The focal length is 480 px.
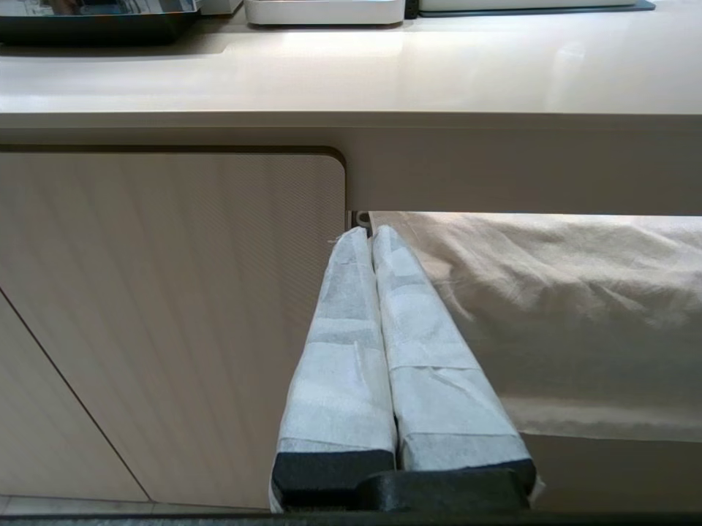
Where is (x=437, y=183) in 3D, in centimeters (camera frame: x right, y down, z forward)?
(8.0, -7.4, 45.1)

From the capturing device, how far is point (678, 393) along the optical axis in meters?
0.74

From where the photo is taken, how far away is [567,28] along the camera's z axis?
557mm

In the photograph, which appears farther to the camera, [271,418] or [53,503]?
[53,503]

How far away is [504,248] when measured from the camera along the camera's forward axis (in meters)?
0.73

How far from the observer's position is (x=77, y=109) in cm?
40.0

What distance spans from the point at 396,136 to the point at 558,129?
134mm

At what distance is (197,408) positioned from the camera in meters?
0.71

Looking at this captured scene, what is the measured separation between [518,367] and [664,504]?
1.520 feet

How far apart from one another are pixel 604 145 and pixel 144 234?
1.431 feet

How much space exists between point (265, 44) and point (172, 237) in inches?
9.25

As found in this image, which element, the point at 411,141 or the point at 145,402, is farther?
the point at 145,402

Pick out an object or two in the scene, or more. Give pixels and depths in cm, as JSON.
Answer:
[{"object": "pale wood-grain cabinet door", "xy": [118, 314], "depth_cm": 56.3}]

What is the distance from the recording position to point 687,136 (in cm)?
40.6

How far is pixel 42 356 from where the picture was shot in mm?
638

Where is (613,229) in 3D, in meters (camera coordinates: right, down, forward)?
(0.396, -0.050, 0.738)

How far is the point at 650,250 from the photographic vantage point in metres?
0.73

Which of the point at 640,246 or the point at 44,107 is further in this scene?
the point at 640,246
